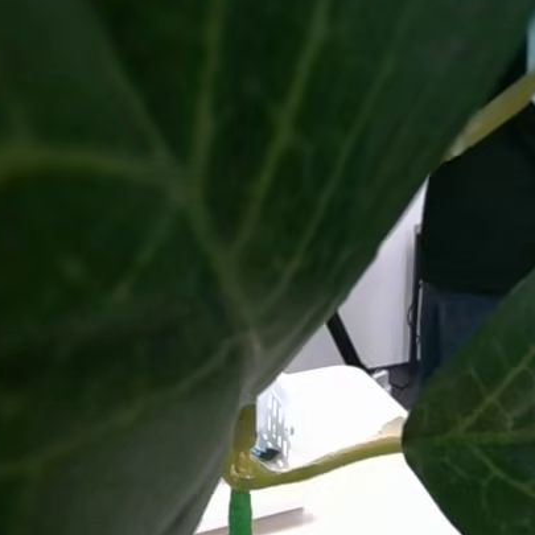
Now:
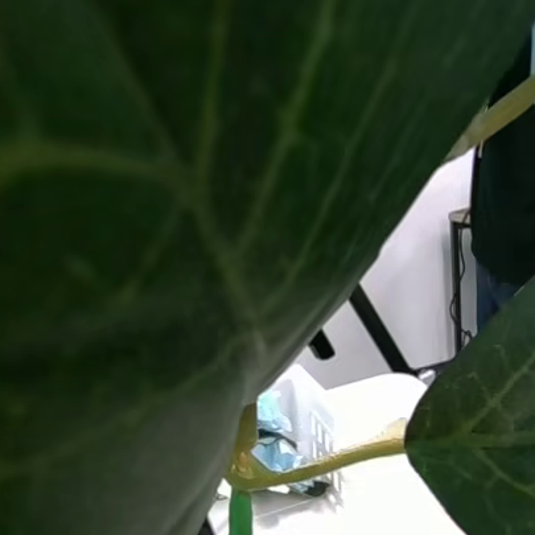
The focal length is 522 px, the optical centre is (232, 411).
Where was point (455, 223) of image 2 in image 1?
[418, 236]
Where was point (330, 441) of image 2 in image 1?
[283, 415]
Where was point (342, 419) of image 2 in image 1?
[294, 396]
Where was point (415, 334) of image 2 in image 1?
[374, 336]
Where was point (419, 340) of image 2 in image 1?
[377, 341]
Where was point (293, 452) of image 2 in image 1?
hidden
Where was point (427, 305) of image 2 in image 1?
[387, 309]
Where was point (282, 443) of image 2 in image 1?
hidden
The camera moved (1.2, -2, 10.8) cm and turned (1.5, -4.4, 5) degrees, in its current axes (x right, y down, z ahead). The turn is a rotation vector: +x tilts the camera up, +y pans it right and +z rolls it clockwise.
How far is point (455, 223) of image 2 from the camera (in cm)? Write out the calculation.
Match in image 1: (418, 236)
Lens distortion: small
With the camera's turn undone = (418, 236) rotated by (-1.5, 4.4, -5) degrees = (447, 229)
Disparity in x = 447 − 455 = -8 px, too small to triangulate
Estimated depth ≈ 200.6 cm
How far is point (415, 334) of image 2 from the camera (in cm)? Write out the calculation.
Match in image 1: (374, 336)
Lens distortion: small
With the camera's turn undone = (374, 336) rotated by (-1.5, 4.4, -5) degrees = (411, 334)
Disparity in x = 411 − 415 = -4 px, too small to triangulate
Estimated depth ≈ 230.0 cm
